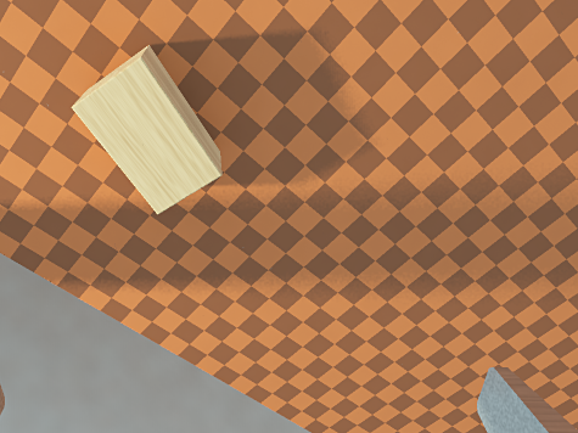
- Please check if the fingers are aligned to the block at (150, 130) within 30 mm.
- Nope
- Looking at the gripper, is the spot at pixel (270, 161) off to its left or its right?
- Right
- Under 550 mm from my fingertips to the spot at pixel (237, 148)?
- Yep
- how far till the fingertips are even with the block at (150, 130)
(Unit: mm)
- About 189 mm
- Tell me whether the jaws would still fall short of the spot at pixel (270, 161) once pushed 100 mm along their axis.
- Yep
